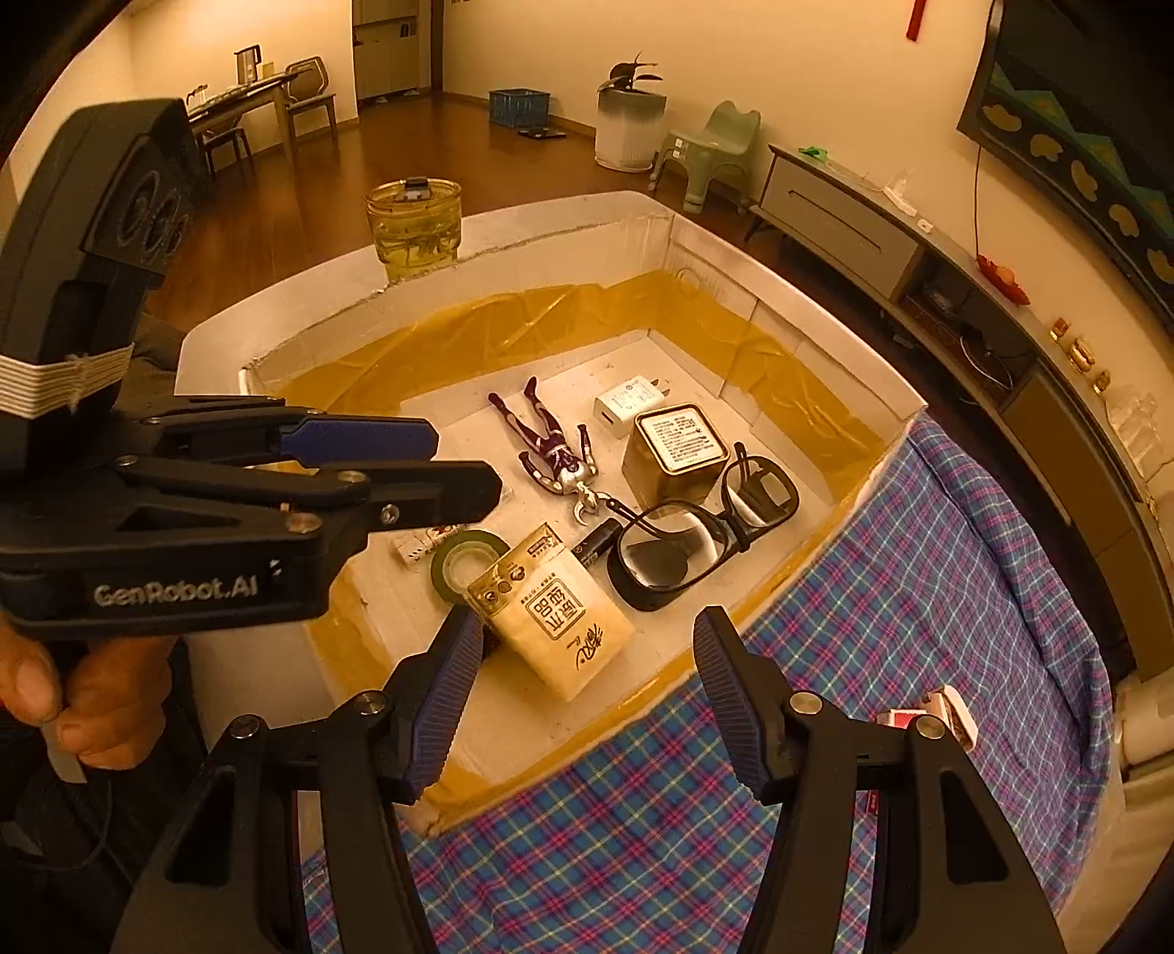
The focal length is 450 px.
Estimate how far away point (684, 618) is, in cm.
25.3
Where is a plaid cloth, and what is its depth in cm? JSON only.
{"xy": [918, 586], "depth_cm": 27.0}
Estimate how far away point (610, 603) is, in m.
0.223
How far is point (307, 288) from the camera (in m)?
0.405
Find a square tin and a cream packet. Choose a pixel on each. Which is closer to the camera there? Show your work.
Square tin: at (674, 448), depth ≈ 25.6 cm
Cream packet: at (554, 613), depth ≈ 21.1 cm
Depths: 21.1 < 25.6
Answer: cream packet
